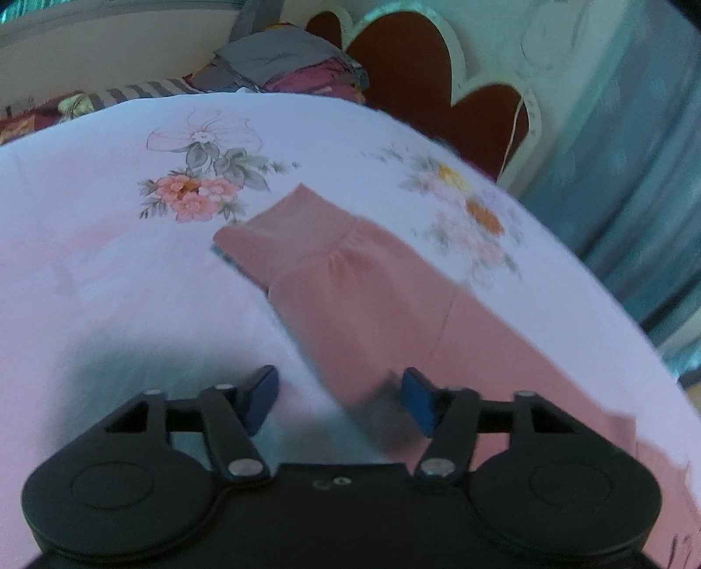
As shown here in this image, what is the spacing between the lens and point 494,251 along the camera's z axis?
1.030 ft

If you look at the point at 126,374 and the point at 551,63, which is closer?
the point at 126,374

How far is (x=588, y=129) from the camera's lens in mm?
838

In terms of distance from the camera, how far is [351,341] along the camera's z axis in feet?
0.526

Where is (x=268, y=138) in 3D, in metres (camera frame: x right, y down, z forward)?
(-0.072, -0.156, 0.288)

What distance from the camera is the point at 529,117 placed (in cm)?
101.2

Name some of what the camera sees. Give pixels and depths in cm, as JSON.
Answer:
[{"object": "sleeve cuff", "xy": [281, 232], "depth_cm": 19.4}, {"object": "floral bedsheet", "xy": [110, 245], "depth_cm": 15.1}]

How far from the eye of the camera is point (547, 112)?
0.977 meters

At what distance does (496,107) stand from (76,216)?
56.25 inches

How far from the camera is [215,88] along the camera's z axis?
1.059 metres

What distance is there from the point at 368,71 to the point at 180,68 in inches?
36.55

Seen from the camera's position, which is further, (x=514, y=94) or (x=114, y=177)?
(x=514, y=94)

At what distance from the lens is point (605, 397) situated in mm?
237

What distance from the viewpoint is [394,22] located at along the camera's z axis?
3.679ft

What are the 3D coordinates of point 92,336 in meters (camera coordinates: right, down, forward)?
(-0.117, 0.018, 0.119)

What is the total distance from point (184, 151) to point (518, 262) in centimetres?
34.8

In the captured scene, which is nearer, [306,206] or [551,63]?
[306,206]

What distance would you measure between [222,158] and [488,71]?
1.361m
